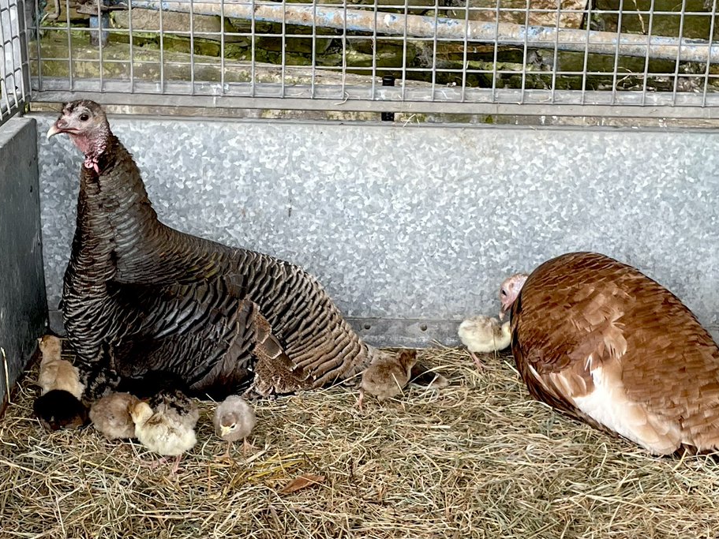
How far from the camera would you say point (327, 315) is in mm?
3974

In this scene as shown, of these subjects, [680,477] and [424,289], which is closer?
[680,477]

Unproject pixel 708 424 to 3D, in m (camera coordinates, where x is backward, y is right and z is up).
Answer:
(-3.29, 1.15, -0.51)

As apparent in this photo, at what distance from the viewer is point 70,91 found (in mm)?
4117

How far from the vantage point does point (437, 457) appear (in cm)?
352

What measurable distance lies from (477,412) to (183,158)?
1562 mm

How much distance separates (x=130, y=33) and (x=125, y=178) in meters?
0.63

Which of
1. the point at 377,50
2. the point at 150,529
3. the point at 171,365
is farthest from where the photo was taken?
the point at 377,50

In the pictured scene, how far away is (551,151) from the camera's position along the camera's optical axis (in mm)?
4106

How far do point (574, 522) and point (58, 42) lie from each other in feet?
10.4

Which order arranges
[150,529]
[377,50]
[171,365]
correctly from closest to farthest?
[150,529] < [171,365] < [377,50]

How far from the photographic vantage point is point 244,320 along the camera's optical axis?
381cm

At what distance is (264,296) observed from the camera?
12.8 feet

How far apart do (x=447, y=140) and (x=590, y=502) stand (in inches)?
62.8

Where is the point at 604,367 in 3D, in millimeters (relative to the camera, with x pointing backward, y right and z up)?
(-3474, 851, -341)

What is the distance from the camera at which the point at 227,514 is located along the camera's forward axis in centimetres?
320

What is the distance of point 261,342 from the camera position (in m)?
3.81

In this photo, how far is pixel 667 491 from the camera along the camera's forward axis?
3.26 metres

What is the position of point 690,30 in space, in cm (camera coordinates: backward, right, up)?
(-545, 181, 131)

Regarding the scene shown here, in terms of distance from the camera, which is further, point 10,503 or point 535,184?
point 535,184

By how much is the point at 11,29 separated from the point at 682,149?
2.72m

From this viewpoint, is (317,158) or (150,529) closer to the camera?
(150,529)

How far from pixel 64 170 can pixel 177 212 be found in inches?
19.2
